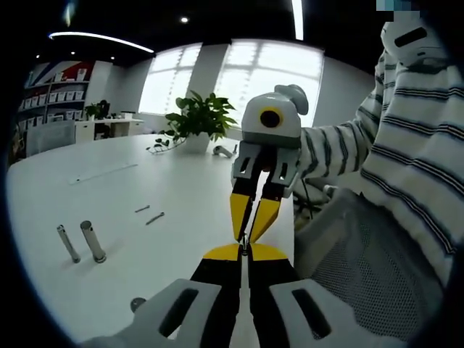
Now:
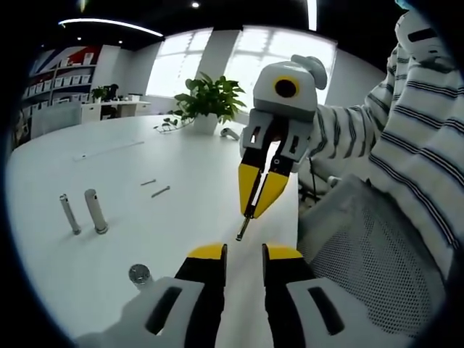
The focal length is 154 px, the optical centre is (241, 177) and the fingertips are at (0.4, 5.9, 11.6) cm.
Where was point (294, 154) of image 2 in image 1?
[284, 180]
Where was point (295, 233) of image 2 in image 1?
[291, 252]
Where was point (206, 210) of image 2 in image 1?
[200, 236]
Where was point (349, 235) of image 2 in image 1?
[346, 250]
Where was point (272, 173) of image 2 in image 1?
[264, 200]
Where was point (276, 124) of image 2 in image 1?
[264, 154]
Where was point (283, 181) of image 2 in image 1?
[275, 206]
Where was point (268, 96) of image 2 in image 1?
[255, 127]
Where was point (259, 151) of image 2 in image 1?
[249, 180]
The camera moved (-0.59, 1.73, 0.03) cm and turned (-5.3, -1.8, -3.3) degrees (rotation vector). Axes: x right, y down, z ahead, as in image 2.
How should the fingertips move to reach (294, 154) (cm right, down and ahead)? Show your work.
In image 1: (284, 180)
Lens distortion: too large to triangulate
Depth ≈ 15.2 cm
Right of the camera ≈ 5.5 cm
Down from the camera ≈ -2.3 cm
Offset = (right, down, depth) − fingertips = (5.5, -2.3, 15.2) − (0.4, 5.9, 11.6) = (5.1, -8.2, 3.6) cm
If I closed now, would that point be between the fingertips? no
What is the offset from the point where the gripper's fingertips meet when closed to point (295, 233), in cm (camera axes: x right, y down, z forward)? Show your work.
In image 1: (291, 252)
Lens distortion: too large to triangulate
Depth ≈ 27.9 cm
Right of the camera ≈ 10.7 cm
Down from the camera ≈ 11.3 cm
Offset = (right, down, depth) − fingertips = (10.7, 11.3, 27.9) − (0.4, 5.9, 11.6) = (10.3, 5.4, 16.3) cm
If I closed now, would that point be between the fingertips? no
